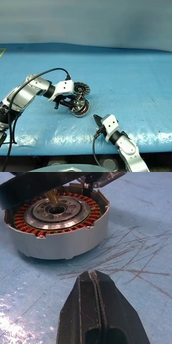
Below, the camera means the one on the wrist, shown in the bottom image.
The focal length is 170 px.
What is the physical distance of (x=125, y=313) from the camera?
6.7 cm

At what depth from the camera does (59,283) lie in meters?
0.13

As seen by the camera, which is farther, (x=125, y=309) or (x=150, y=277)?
(x=150, y=277)

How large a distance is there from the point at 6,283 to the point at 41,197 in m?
0.10

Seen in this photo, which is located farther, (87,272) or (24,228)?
(24,228)

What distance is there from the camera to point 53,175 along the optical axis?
0.10 meters

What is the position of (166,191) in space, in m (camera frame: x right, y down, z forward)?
(0.113, -0.095, 0.245)

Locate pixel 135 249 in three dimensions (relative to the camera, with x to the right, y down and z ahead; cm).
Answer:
(4.4, -0.7, 15.6)

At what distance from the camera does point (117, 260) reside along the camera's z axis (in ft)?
0.48

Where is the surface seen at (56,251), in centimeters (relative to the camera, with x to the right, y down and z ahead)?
(-2.3, -0.5, 12.7)

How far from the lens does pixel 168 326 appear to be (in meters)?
0.11

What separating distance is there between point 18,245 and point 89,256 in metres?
0.06

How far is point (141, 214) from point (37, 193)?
0.13 meters

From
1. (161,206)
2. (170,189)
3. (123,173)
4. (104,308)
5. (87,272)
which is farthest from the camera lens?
(170,189)

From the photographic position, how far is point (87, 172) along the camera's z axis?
0.11m

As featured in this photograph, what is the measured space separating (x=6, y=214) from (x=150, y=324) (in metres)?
0.14

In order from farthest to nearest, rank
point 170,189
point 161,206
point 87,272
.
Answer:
point 170,189 > point 161,206 > point 87,272

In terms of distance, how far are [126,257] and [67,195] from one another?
0.09m

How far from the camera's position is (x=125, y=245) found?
160mm

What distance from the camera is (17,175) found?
0.341ft

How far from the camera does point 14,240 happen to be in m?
0.13

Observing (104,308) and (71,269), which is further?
(71,269)
